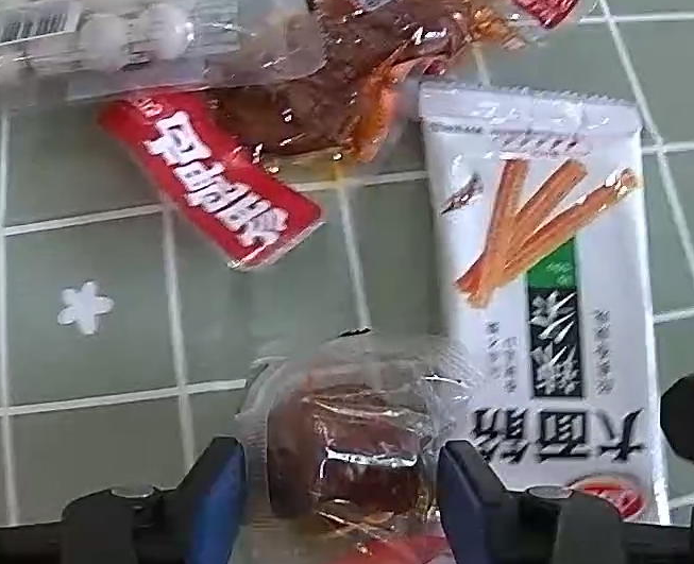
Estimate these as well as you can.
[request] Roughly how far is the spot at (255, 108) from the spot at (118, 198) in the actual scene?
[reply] From the spot at (255, 108) to the spot at (118, 198) it is 44 mm.
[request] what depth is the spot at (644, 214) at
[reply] From the viewpoint of this photo, the spot at (644, 214) is 203 mm away.
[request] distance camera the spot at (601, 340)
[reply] From where the picture was taken, the spot at (601, 340) is about 191 mm away.
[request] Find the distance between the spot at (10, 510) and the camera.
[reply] Along the camera's viewing axis, the spot at (10, 510) is 179 mm out.
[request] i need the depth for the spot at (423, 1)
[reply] The spot at (423, 1) is at a depth of 218 mm.
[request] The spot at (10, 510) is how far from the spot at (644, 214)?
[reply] Straight-line distance, the spot at (644, 214) to the spot at (10, 510): 182 mm.
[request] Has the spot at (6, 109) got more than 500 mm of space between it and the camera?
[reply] No.
